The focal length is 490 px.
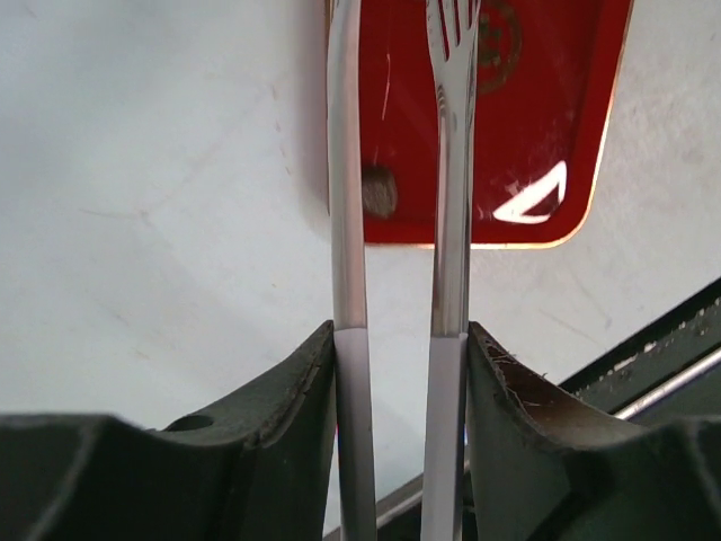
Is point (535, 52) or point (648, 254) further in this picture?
point (648, 254)

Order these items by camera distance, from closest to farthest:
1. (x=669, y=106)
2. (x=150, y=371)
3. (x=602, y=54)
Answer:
(x=602, y=54)
(x=669, y=106)
(x=150, y=371)

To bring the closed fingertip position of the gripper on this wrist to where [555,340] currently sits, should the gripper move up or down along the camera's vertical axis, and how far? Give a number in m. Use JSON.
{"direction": "down", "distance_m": 0.038}

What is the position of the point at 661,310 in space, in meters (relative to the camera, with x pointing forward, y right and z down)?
(0.361, 0.239, 0.032)

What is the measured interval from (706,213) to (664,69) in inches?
4.45

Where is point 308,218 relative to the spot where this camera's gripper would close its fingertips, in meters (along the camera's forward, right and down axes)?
(0.173, -0.046, -0.052)

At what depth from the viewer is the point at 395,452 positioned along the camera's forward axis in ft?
1.352

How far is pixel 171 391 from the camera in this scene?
37.7cm

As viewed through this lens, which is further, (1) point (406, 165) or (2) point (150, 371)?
(2) point (150, 371)

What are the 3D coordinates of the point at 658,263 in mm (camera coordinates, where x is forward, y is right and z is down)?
(343, 225, -6)

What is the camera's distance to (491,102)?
11.42 inches

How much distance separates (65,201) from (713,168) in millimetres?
425

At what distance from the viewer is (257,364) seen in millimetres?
369

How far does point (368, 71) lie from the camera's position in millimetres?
283

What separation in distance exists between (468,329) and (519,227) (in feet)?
0.697

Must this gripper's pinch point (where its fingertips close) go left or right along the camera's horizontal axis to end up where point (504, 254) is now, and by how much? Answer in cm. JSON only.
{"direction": "right", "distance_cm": 8.9}

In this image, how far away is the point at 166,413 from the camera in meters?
0.386

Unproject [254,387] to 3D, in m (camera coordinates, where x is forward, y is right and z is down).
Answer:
(0.094, -0.020, 0.022)

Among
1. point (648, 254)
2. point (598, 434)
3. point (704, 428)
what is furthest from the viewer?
point (648, 254)

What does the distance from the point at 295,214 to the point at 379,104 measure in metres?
0.088

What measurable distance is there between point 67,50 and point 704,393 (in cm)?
52.5

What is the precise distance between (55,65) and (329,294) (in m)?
0.204

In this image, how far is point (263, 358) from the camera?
0.367m

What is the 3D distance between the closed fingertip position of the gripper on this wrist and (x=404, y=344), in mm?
220

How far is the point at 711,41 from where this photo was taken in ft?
0.913

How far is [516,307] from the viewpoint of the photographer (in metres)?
0.355

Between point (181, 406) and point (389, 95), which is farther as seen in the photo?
point (181, 406)
